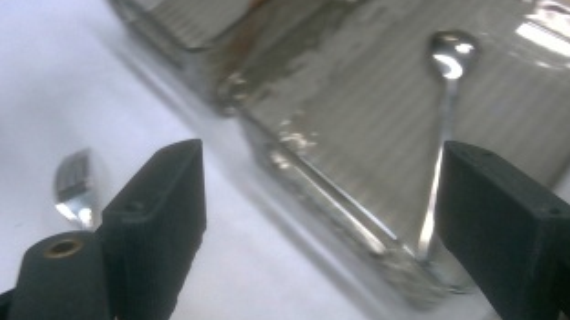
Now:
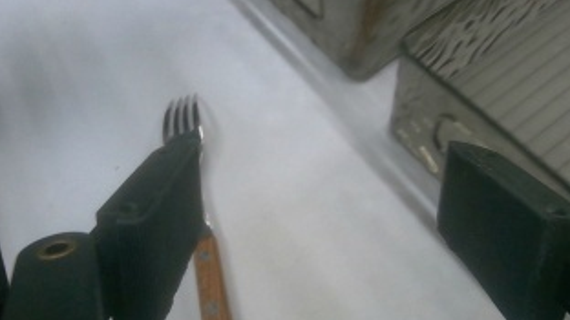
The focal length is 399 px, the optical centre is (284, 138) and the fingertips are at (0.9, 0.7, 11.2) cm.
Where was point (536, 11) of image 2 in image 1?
[372, 36]
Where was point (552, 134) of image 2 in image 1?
[381, 147]
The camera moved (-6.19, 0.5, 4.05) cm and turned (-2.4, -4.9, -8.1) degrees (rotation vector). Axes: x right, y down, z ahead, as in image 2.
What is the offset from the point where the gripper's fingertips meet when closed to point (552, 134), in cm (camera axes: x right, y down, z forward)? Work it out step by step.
In image 1: (381, 147)
Lens distortion: small
Corrected for the turn = (381, 147) rotated by (2.4, 4.9, 8.1) degrees = (417, 147)
Parallax in x = 417 - 552 = -135 px
Pixels from centre = 417 - 284 = 133 px
Depth = (focal length * move right - pixels from centre * move ahead) / parallax = (399 * (-6.19) - 133 * 4.05) / (-135) = (-2469.81 - 538.65) / (-135) = -3008.46 / (-135) = 22.3 cm
Right of the camera: about 15.2 cm
Down from the camera: about -0.3 cm
Offset = (right, down, depth) - fingertips = (15.2, -0.3, 22.3) - (0.9, 0.7, 11.2) = (14.3, -1.0, 11.1) cm
Would closing now pinch that exact spot? no
